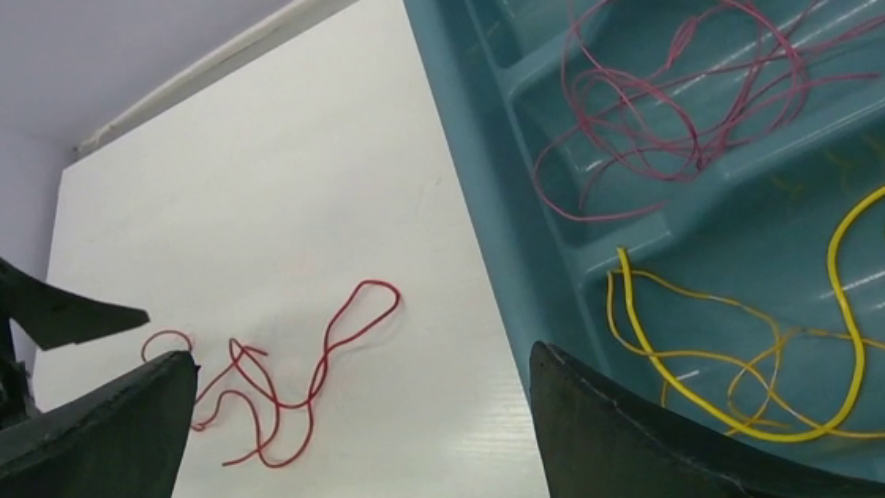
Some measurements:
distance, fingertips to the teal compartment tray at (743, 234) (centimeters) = 21
